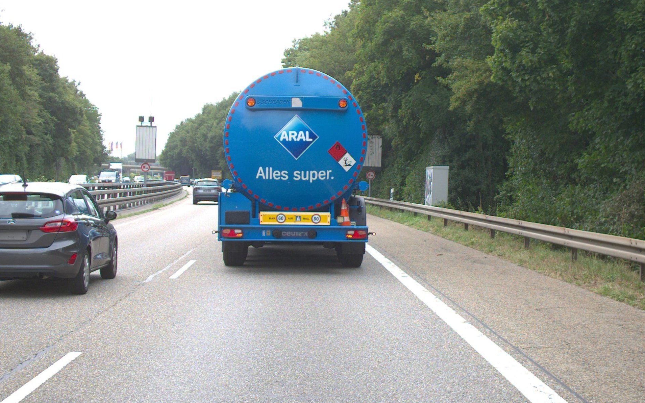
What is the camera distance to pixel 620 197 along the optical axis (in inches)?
1166

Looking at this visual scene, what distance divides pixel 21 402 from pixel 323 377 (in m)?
2.38

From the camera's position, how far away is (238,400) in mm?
8140

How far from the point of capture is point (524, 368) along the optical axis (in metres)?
9.57

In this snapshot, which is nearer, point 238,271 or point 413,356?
point 413,356

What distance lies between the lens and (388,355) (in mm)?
10274

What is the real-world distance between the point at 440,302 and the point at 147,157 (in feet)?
199

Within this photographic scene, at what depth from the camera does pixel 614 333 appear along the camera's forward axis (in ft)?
38.9

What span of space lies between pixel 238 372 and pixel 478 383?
1.90 m

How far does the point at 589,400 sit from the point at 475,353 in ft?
7.88

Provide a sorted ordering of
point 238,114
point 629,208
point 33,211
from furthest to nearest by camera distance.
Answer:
point 629,208, point 238,114, point 33,211

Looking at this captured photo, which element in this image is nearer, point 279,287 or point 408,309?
point 408,309

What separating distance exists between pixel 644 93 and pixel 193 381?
18.1 metres

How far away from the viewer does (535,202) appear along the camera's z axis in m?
36.9

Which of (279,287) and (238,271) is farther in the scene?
(238,271)

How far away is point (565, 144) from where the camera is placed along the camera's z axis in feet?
111

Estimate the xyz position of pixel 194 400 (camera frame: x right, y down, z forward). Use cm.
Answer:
(-89, 138, 809)

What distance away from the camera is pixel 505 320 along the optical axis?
42.6ft

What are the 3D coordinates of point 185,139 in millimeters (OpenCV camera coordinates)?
(-8844, -4012, 75010)

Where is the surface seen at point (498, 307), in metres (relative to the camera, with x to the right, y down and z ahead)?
(2.17, 1.30, 14.31)

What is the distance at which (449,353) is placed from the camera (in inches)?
411

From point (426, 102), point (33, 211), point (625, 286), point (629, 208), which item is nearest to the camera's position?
point (33, 211)

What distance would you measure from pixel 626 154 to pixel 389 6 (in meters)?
20.7
